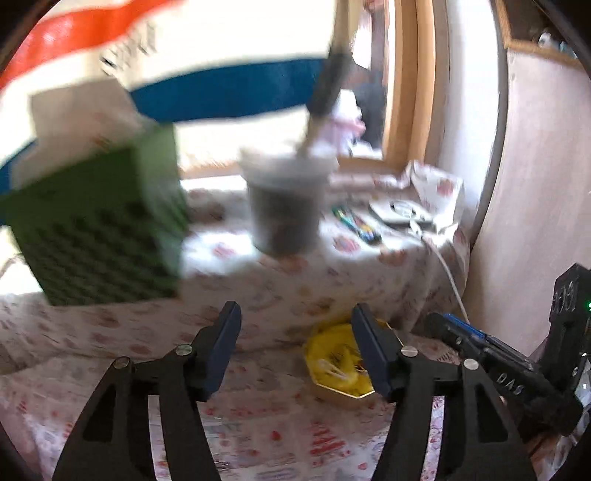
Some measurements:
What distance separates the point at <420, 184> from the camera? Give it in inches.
approximately 12.5 in
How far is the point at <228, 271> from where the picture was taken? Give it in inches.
approximately 8.0 in
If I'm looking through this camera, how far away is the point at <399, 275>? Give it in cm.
approximately 26.6 cm
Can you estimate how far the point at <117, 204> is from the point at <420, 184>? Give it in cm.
approximately 38.6 cm
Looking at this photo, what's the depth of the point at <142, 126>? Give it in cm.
approximately 11.6 cm
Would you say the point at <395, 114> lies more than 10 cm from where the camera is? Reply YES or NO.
YES
